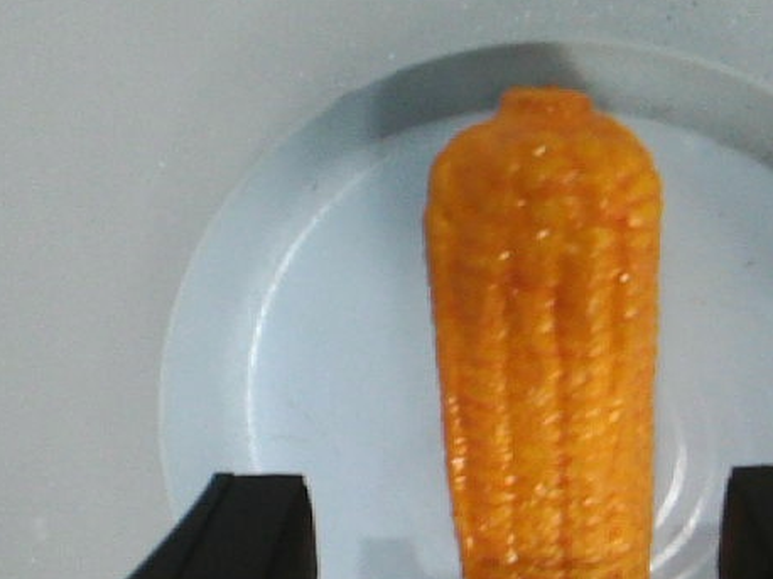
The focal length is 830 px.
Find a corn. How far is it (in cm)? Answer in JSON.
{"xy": [544, 208], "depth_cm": 14.1}
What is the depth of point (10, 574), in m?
0.246
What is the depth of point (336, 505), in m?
0.214
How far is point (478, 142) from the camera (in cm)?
14.7
